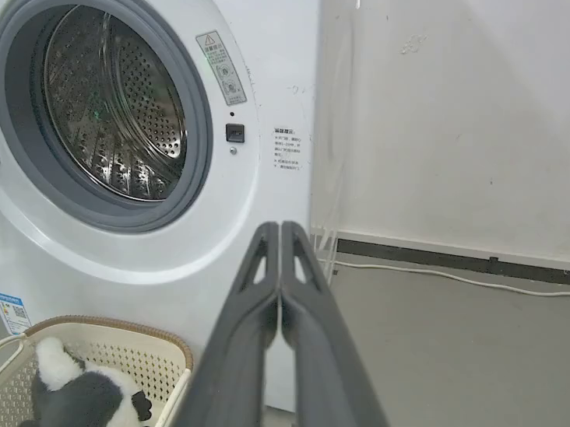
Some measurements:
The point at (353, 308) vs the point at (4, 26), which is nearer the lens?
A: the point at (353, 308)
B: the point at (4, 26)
B: the point at (4, 26)
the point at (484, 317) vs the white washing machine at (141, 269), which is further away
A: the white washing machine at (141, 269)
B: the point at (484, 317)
B: the point at (484, 317)
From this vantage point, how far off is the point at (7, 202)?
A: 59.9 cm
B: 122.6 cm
A: 59.9 cm
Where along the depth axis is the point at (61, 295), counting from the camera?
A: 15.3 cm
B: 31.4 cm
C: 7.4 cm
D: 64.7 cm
D: 64.7 cm
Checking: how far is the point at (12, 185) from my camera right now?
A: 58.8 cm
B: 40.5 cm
A: 58.8 cm
